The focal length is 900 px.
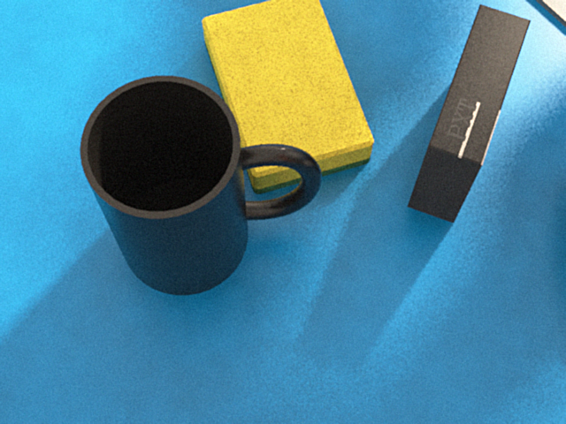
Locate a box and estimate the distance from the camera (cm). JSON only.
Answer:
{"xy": [469, 113], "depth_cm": 41.9}

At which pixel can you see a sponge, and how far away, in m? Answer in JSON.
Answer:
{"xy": [287, 87], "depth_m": 0.479}

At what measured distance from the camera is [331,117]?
47.2 centimetres

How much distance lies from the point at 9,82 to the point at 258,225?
0.167 m

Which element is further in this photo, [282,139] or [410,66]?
[410,66]

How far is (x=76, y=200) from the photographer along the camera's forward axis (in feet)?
1.578

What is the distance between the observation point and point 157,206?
0.476 meters

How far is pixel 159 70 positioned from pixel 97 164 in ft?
0.428

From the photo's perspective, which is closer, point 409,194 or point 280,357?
point 280,357

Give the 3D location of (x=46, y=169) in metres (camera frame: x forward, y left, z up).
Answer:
(0.488, 0.129, 0.023)

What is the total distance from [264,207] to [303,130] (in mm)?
50

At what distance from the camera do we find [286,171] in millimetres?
466

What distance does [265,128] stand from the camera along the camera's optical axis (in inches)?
18.49

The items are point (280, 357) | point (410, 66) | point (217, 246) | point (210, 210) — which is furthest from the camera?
point (410, 66)

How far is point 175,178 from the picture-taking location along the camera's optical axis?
0.480 metres

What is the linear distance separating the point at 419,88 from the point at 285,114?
0.282 feet

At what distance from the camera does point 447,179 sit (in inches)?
17.13

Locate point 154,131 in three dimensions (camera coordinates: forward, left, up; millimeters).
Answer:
(427, 61, 38)

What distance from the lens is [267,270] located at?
46.7 cm
